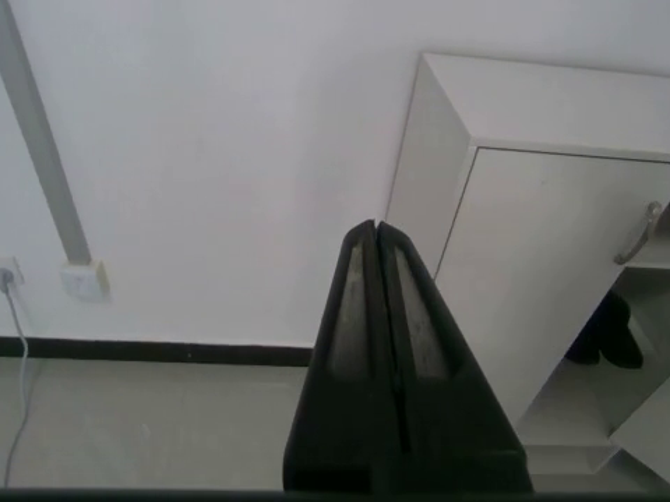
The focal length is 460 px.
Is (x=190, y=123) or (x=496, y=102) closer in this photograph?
(x=496, y=102)

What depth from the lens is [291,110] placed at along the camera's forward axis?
0.583 m

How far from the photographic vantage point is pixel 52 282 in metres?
0.746

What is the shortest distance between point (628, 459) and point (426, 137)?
786 mm

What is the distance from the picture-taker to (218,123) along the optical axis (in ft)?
1.926

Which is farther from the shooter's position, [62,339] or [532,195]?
[62,339]

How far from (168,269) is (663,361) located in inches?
30.25

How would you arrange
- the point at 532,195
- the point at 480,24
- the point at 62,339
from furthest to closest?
the point at 62,339 > the point at 480,24 > the point at 532,195

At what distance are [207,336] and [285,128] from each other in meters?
0.444

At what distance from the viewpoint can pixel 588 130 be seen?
39.9 cm

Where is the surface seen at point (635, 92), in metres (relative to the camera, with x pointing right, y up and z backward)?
(0.335, 0.176, -0.502)

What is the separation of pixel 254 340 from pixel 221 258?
21.1 cm

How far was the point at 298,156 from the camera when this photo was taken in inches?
24.50

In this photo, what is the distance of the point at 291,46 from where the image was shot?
53.4cm

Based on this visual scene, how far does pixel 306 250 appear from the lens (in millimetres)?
728

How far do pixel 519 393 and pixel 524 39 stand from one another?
0.471m

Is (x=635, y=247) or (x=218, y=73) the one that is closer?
(x=635, y=247)

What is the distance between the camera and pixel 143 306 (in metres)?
0.791

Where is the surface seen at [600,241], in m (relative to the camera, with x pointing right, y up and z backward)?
(0.264, 0.009, -0.448)

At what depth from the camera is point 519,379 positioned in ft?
2.029

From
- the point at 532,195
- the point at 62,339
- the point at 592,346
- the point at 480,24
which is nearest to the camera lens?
the point at 532,195

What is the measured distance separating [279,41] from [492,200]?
31.3cm

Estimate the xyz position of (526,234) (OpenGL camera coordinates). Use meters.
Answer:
(0.182, 0.015, -0.430)
